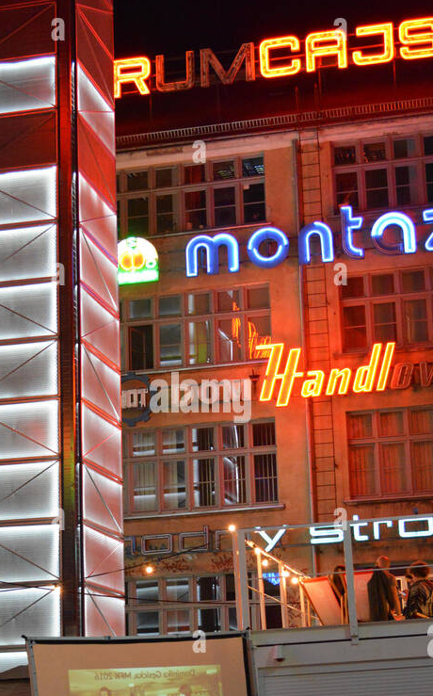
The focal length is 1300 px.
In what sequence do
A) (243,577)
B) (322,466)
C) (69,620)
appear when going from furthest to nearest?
1. (322,466)
2. (69,620)
3. (243,577)

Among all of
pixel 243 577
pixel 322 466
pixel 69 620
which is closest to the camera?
pixel 243 577

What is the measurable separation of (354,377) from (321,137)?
8212 millimetres

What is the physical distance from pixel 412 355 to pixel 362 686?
23.3 m

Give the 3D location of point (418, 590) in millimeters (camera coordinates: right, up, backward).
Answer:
(2599, -3108, -16587)

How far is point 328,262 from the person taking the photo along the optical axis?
130ft

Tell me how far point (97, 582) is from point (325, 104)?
60.0ft

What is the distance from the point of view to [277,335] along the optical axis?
39466 mm

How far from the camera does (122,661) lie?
14536 millimetres

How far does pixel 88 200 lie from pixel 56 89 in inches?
110

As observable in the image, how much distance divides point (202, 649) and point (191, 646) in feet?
0.45

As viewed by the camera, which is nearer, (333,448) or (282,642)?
(282,642)

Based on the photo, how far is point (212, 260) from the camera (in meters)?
40.6

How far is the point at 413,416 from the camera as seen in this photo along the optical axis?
126 feet

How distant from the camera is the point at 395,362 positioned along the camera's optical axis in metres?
38.2

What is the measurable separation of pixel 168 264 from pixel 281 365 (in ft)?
18.2

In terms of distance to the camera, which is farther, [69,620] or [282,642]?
[69,620]

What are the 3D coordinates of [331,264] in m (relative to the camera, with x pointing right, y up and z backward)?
(3.49, 2.52, -39.71)

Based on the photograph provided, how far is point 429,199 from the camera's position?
40.4 meters

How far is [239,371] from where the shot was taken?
39437 millimetres

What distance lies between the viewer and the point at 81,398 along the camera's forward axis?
3061 cm

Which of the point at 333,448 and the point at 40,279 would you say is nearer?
the point at 40,279

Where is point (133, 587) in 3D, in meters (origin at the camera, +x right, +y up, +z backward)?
(-2.56, -7.33, -39.48)
